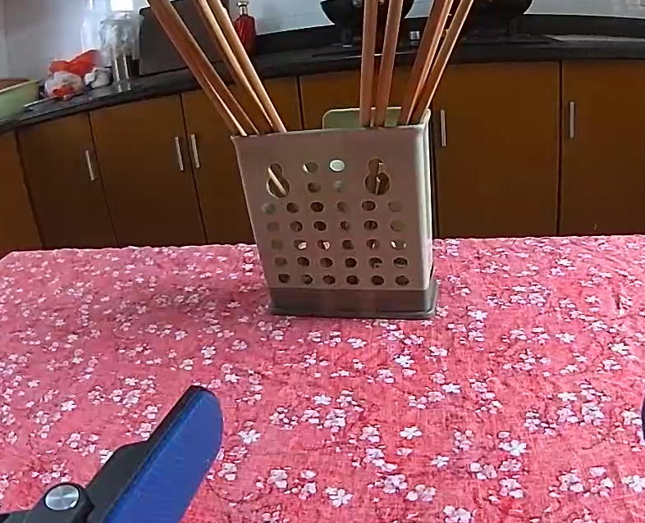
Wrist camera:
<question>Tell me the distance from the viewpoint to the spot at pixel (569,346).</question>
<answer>Estimated at 30.0 cm.</answer>
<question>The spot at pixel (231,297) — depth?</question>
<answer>42.8 cm from the camera.</answer>
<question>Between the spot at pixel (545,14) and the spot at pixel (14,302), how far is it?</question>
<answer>approx 189.5 cm</answer>
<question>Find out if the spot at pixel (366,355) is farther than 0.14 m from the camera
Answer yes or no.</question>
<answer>yes</answer>
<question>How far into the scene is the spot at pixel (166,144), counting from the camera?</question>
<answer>Roughly 152.0 cm from the viewpoint.</answer>
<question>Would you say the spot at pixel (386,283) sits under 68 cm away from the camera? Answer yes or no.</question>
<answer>yes</answer>
